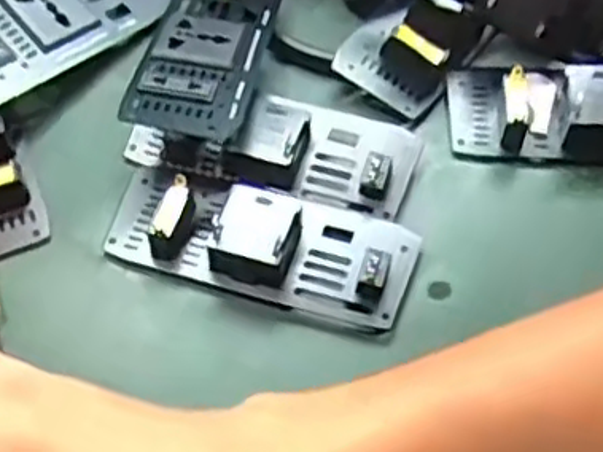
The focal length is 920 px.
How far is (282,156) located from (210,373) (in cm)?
10.6

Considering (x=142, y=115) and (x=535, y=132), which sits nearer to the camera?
(x=142, y=115)

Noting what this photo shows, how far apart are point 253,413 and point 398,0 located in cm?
29.9

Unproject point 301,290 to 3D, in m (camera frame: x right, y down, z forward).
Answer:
(0.000, 0.029, 0.419)

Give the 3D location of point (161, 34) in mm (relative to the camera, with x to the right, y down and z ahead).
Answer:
(-70, -95, 461)

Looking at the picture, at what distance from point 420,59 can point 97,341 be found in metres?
0.218

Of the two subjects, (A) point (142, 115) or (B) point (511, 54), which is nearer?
(A) point (142, 115)

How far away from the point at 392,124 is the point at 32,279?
191 mm

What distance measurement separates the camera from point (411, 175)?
45.5 cm

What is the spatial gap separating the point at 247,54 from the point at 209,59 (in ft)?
0.070

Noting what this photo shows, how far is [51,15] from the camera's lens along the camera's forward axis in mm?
475

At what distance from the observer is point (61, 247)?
0.433 m

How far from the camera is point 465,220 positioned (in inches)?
17.59

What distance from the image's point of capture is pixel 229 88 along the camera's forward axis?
436mm

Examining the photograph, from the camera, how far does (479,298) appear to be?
0.419 metres

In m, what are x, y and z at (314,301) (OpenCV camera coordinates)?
(0.006, 0.034, 0.416)

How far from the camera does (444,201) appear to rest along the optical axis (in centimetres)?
45.2

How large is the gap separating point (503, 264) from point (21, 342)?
0.223 meters

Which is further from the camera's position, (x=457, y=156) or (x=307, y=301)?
(x=457, y=156)

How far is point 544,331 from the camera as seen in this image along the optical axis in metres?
0.332

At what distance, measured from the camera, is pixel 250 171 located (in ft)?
1.469
